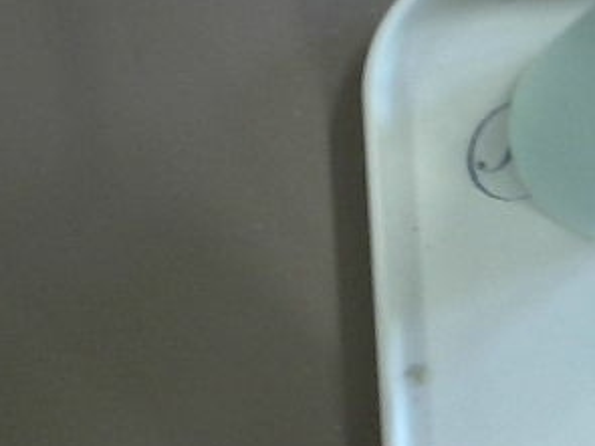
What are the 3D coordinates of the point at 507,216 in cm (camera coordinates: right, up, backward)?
(5.4, 0.2, -24.7)

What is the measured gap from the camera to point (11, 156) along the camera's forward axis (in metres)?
0.229

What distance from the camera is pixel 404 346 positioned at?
9.53 inches

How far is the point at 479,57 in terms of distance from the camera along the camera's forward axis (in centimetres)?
24.6

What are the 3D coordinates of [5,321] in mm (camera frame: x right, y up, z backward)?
(-72, -24, -229)

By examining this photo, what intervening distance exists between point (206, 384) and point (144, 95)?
7.4 centimetres

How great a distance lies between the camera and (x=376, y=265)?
0.240 meters

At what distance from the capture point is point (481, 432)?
245 millimetres

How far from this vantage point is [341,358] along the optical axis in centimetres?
24.2

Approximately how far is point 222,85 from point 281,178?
2.8 cm

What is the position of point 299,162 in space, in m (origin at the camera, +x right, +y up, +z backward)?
(0.000, 0.016, -0.241)

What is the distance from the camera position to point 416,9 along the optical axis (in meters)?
0.238

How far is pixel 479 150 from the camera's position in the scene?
246 mm

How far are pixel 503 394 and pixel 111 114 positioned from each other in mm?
123

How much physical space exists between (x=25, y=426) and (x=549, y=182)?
0.461 feet

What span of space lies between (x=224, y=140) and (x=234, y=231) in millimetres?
23

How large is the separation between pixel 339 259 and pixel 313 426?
0.043m

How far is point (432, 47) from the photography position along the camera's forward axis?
244 millimetres
